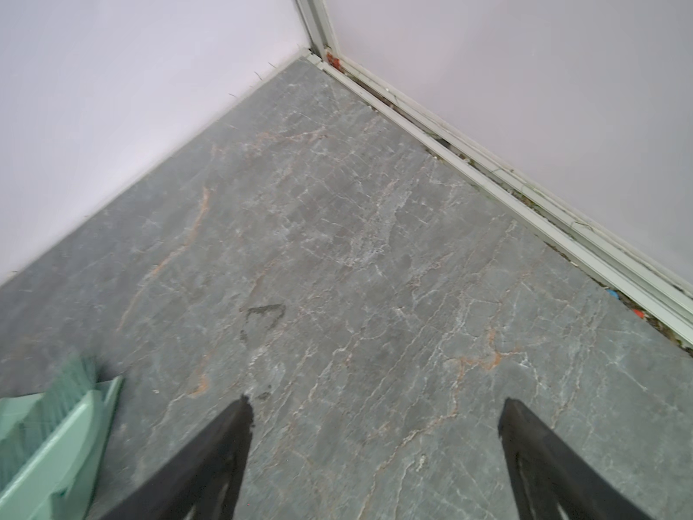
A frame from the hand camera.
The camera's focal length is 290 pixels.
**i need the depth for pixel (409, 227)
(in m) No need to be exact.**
Approx. 0.28 m

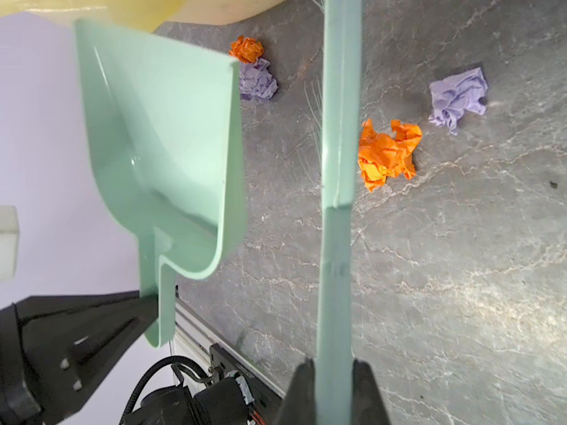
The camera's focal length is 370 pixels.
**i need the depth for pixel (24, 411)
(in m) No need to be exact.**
Approx. 0.23 m

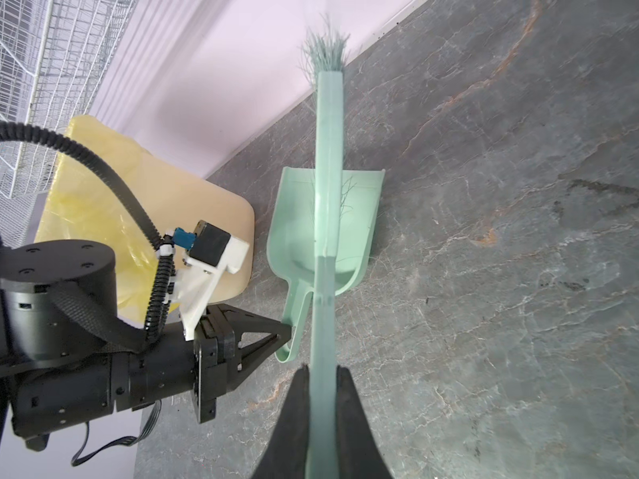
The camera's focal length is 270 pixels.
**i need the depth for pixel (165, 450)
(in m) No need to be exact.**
Approx. 0.55 m

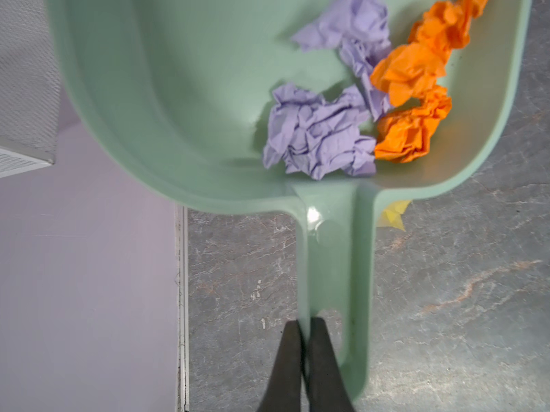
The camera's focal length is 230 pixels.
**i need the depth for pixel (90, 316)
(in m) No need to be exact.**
Approx. 0.42 m

